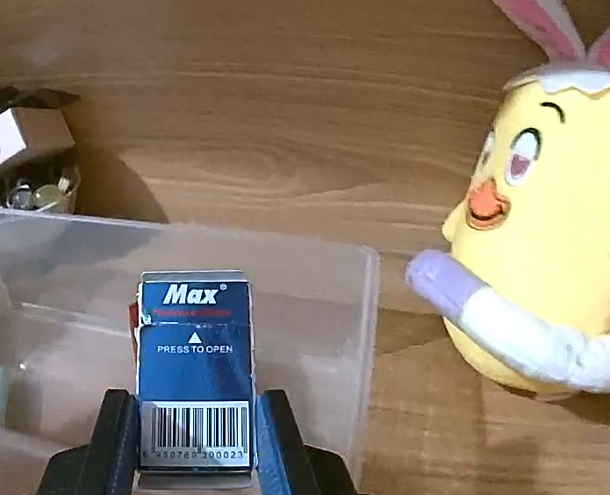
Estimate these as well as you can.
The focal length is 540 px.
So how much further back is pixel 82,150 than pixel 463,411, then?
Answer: Roughly 0.128 m.
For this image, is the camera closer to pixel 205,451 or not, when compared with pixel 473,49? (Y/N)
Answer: Y.
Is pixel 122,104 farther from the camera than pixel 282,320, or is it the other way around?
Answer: Pixel 122,104.
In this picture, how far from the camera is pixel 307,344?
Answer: Roughly 0.319 m.
